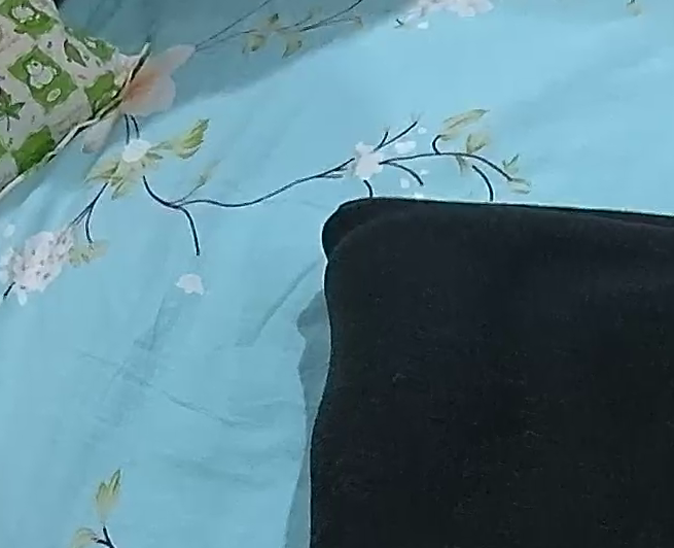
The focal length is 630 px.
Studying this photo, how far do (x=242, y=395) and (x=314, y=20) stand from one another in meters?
0.296

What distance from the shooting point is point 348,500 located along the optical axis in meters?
0.156

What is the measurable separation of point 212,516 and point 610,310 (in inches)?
6.07

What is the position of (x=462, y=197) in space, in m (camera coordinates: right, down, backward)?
(0.060, -0.038, -0.305)

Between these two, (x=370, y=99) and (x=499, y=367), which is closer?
(x=499, y=367)

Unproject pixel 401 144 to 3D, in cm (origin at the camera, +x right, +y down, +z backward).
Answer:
(3.3, -7.0, -33.8)

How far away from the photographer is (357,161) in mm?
336

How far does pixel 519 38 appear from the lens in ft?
1.216

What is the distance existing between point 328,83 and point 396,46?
0.170 ft

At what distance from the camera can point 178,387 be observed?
258mm

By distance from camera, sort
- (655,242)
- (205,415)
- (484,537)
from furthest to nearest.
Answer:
(205,415)
(655,242)
(484,537)

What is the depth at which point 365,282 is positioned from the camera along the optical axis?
0.664 ft

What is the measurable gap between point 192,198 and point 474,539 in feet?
0.817

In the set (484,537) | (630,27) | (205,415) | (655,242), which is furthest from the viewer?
(630,27)

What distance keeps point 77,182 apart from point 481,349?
0.298m

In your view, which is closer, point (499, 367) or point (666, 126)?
point (499, 367)

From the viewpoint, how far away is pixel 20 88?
390 millimetres

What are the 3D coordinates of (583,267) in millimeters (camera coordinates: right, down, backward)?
(77, -4, -189)

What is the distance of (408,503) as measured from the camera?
0.151 meters

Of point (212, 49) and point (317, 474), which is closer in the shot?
point (317, 474)

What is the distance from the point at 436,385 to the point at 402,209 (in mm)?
75

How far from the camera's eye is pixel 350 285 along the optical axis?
8.10 inches

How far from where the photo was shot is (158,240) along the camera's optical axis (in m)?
0.320
